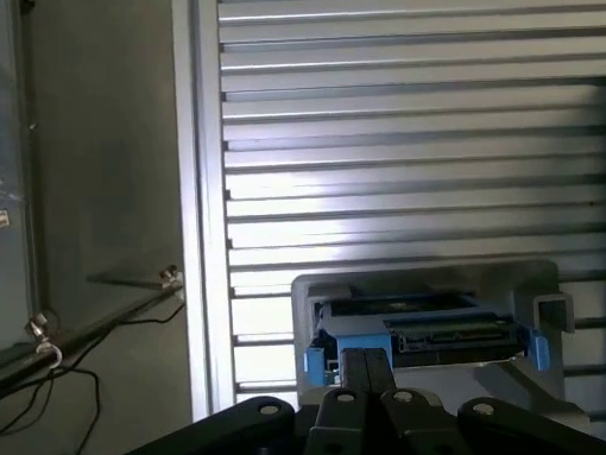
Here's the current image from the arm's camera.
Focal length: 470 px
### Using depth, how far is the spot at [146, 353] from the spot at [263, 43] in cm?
Approx. 105.6 centimeters.

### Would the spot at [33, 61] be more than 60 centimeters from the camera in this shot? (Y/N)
Y.

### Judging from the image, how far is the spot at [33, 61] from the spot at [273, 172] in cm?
Approx. 117.4 centimeters.

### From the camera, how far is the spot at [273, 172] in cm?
Approx. 38.1 centimeters.

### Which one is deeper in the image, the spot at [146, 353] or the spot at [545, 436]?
The spot at [146, 353].

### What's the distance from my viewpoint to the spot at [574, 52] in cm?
Approx. 36.2 centimeters.

